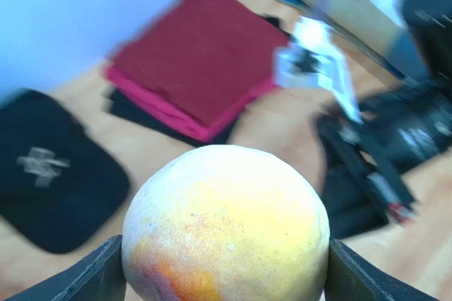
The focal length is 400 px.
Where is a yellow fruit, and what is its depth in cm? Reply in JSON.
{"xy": [228, 230], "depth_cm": 11.6}
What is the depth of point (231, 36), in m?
0.650
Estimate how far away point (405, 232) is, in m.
0.597
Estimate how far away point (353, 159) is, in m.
0.290
